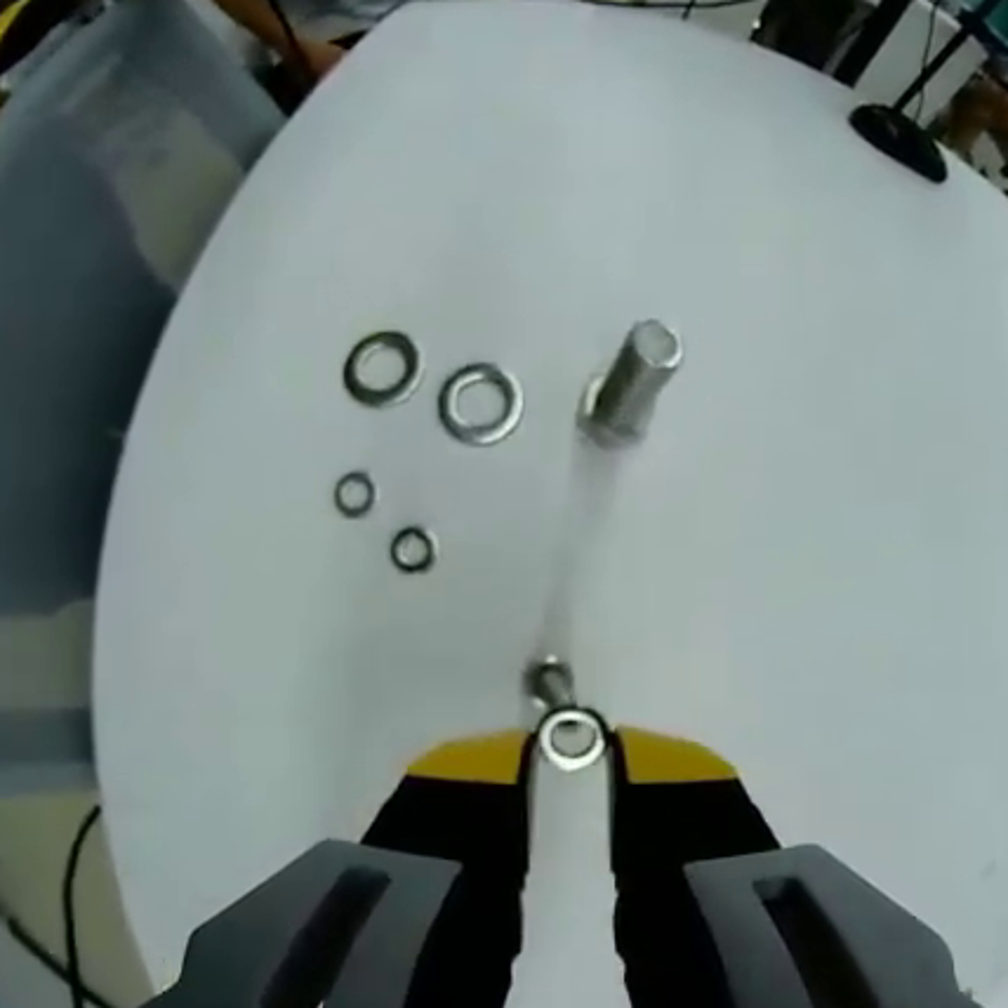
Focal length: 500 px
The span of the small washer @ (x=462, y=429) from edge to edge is 35 mm.
